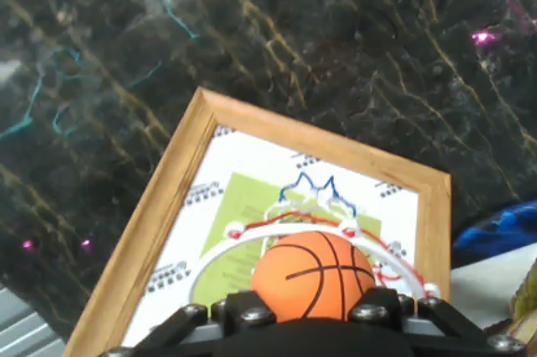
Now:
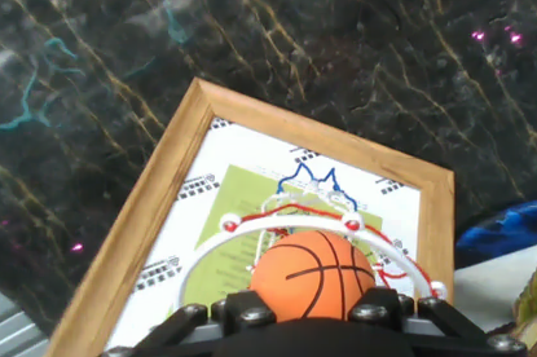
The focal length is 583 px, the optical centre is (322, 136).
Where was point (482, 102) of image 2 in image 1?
[477, 108]
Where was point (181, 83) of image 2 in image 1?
[185, 92]
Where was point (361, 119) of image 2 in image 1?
[360, 125]
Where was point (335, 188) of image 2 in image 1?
[334, 195]
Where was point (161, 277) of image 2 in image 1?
[170, 280]
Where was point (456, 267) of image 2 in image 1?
[452, 266]
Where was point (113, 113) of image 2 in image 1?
[119, 122]
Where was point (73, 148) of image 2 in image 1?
[82, 156]
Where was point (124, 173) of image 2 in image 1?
[132, 180]
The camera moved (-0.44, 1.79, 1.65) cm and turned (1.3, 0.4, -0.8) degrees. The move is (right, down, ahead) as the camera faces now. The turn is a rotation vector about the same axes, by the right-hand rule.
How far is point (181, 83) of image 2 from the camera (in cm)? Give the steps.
Match in image 1: (185, 92)
Lens distortion: small
Corrected for the turn = (185, 92) rotated by (-1.3, -0.4, 0.8) degrees = (181, 103)
Disparity in y = 103 − 83 = 20 px
Pixels from centre = 103 − 136 = -33 px
Depth = (focal length × move down − pixels from centre × move ahead) ÷ disparity = (583 × 1.79 − (-33) × 1.65) ÷ 20 = (1043.57 − (-54.45)) ÷ 20 = 1098.02 ÷ 20 = 54.9 cm
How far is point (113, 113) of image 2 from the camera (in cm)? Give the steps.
Match in image 1: (119, 122)
Lens distortion: small
Corrected for the turn = (119, 122) rotated by (-1.3, -0.4, 0.8) degrees = (115, 132)
Disparity in y = 132 − 113 = 19 px
Pixels from centre = 132 − 136 = -4 px
Depth = (focal length × move down − pixels from centre × move ahead) ÷ disparity = (583 × 1.79 − (-4) × 1.65) ÷ 19 = (1043.57 − (-6.6)) ÷ 19 = 1050.17 ÷ 19 = 55.3 cm
